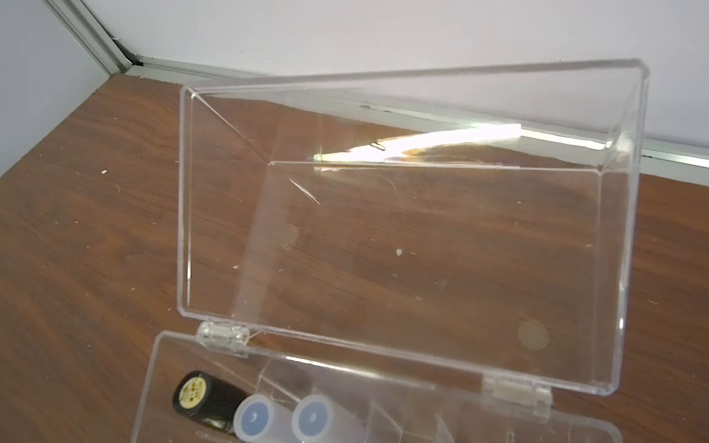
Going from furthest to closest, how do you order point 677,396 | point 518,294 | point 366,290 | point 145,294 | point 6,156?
point 6,156 → point 145,294 → point 366,290 → point 518,294 → point 677,396

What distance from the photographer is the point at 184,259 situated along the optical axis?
0.358 meters

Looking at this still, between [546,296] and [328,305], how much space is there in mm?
147

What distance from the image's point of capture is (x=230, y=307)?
312 millimetres

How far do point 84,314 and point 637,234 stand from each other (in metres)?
0.434

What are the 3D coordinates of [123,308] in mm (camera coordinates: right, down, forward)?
(-192, 69, 344)

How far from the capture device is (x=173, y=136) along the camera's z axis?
480mm

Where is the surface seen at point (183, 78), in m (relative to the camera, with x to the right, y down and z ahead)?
(-0.224, -0.176, 0.554)

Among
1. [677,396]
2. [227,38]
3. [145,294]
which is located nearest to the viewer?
[677,396]

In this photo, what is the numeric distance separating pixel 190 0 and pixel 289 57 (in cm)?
12.5

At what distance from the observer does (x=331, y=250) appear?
31.5cm

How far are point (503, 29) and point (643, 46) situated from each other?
3.58 inches

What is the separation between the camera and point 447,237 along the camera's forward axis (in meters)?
0.287

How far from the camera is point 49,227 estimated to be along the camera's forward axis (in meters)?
0.443

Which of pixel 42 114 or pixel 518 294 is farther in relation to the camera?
pixel 42 114

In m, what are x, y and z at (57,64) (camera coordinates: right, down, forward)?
(-0.395, -0.194, 0.572)

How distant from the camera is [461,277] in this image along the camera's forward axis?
0.264 metres

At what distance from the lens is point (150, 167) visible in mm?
457

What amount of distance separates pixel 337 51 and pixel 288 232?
7.02 inches

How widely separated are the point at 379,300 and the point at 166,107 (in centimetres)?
40.0

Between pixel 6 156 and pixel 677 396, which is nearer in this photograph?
pixel 677 396

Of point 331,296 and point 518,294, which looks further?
point 331,296

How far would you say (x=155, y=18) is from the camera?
52.3 cm
